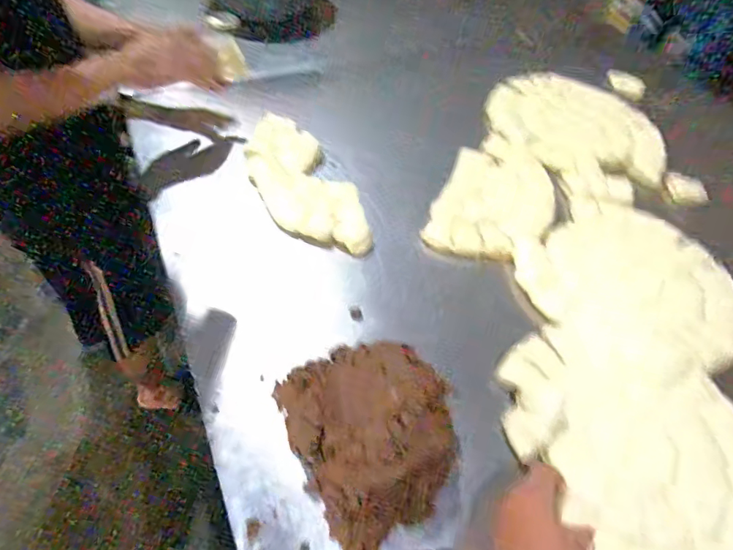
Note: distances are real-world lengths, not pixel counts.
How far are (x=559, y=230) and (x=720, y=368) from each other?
27.3 cm

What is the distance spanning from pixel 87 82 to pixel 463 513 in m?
0.795

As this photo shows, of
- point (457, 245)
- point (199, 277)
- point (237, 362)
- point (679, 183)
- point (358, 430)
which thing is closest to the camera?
point (358, 430)

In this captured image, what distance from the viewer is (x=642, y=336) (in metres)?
0.723

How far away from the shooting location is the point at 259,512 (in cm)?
52.0

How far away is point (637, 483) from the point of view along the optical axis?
57.6cm

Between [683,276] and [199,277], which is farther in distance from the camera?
[683,276]

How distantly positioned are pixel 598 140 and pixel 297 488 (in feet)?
2.665

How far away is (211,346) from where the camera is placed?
62.2 cm

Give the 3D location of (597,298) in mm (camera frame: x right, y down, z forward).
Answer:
(328, 33, 756)

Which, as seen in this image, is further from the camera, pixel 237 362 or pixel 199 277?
pixel 199 277

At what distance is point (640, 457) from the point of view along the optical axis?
0.592m

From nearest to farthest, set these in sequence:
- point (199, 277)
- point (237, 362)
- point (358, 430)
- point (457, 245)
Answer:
point (358, 430), point (237, 362), point (199, 277), point (457, 245)

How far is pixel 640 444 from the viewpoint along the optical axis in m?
0.601

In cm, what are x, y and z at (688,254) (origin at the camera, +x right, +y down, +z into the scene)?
(48.3, -3.1, 80.8)

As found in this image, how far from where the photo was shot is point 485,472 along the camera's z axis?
0.592 meters

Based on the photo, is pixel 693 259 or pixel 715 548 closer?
pixel 715 548

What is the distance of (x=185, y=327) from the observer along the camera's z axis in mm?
650

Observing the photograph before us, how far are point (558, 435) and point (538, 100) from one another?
2.263 ft

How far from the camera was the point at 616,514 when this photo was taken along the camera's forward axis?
54.9 centimetres

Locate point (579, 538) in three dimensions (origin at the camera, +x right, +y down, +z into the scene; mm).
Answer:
(207, 259, 524)

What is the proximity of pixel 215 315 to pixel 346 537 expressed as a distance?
313 mm

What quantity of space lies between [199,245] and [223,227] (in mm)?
48
